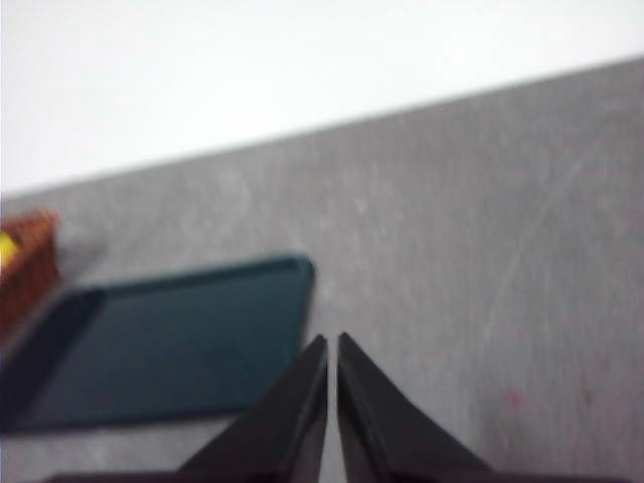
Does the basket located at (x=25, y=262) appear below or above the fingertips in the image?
above

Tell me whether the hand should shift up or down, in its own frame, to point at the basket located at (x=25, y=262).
down

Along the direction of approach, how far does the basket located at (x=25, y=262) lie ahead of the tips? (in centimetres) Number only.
30.6

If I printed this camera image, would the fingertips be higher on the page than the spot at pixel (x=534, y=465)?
yes

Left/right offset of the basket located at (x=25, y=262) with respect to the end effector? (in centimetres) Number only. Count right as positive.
-29.9

